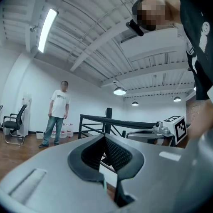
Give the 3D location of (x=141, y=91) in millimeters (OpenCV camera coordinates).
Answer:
(2141, -928, 3568)

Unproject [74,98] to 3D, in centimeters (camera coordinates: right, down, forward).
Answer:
(-122.5, -31.0, 221.3)

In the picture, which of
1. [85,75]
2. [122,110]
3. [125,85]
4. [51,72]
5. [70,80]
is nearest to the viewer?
[51,72]

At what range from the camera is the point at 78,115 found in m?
2.32

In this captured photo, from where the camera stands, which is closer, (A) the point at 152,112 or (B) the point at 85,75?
(B) the point at 85,75

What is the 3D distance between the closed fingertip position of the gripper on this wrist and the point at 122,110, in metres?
4.98

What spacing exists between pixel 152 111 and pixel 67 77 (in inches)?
197.13

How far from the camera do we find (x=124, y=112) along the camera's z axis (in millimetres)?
5028

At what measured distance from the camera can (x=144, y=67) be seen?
207.7 centimetres

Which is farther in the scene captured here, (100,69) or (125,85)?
(125,85)

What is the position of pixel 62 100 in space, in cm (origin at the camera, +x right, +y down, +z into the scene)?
(-101.4, -13.8, 125.1)

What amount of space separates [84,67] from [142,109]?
430.6 cm

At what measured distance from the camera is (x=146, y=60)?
173.0 cm

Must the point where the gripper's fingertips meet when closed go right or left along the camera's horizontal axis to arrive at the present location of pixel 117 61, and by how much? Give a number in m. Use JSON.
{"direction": "right", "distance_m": 0.431}

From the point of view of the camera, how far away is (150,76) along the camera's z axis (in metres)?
2.43

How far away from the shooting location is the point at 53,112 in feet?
3.68

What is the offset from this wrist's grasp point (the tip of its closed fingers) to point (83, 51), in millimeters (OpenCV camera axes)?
(-692, -1710, 1351)

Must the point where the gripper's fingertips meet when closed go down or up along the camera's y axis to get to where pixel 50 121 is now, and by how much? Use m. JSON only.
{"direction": "down", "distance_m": 0.268}

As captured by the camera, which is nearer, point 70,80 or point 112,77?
point 70,80

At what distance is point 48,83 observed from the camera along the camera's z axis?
1502 millimetres

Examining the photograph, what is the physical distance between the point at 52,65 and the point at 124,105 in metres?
5.01

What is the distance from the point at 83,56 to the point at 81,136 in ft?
9.22

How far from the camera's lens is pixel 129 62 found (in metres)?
1.98

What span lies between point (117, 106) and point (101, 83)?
1912 millimetres

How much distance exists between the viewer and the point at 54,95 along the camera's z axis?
118.3 centimetres

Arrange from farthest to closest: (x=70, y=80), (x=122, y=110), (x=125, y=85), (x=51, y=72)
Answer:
1. (x=122, y=110)
2. (x=125, y=85)
3. (x=70, y=80)
4. (x=51, y=72)

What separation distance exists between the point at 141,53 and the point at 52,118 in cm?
316.5
